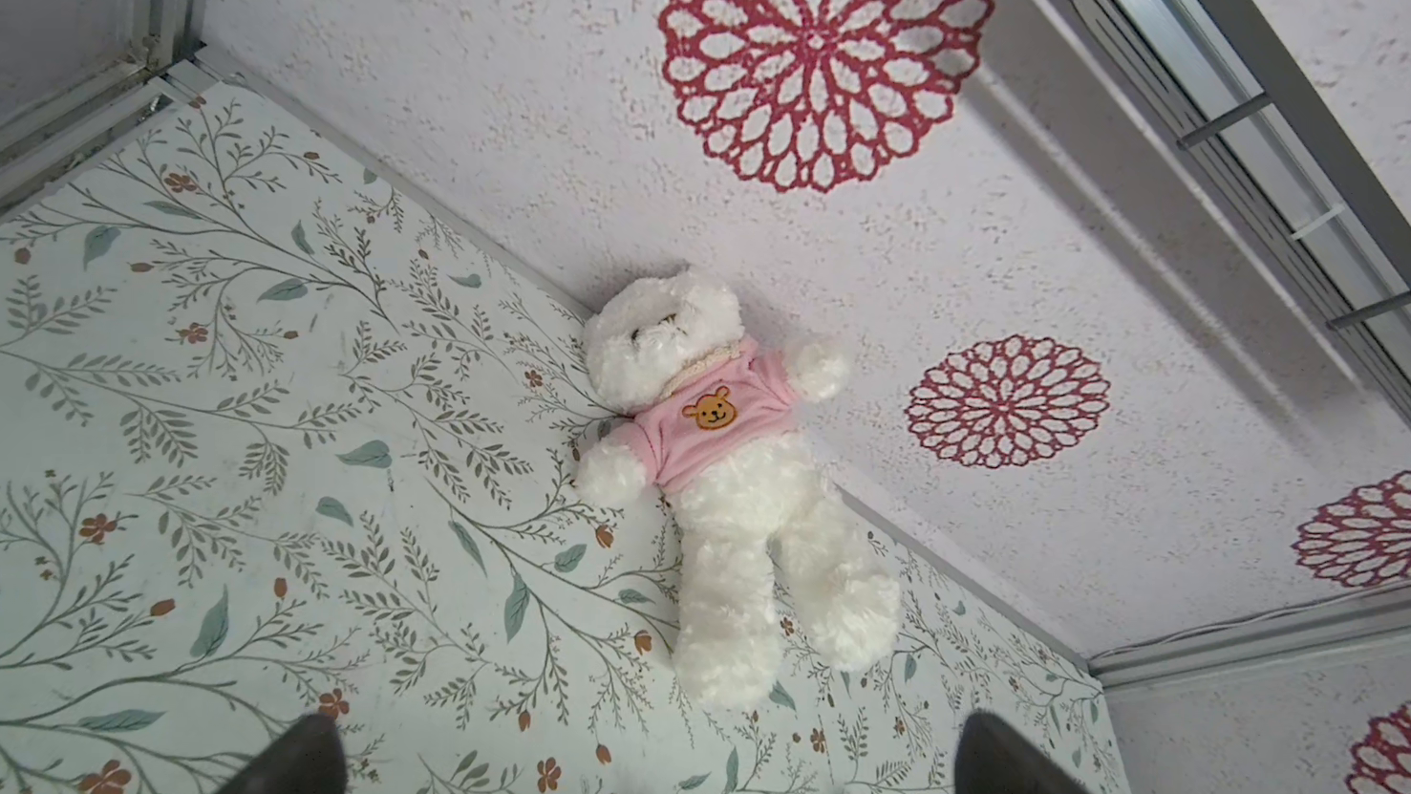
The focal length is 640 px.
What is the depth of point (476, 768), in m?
0.348
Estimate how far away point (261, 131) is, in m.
0.461
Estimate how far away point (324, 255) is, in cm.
44.3
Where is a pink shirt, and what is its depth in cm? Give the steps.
Pixel: (732, 405)
Edges: (646, 468), (784, 371)
Span in pixels = √((784 − 646)² + (468 − 371)²) = 169 px
Real span ≈ 12.5 cm
Depth = focal length × real span / span in pixels = 640 × 12.5 / 169 = 47.3 cm
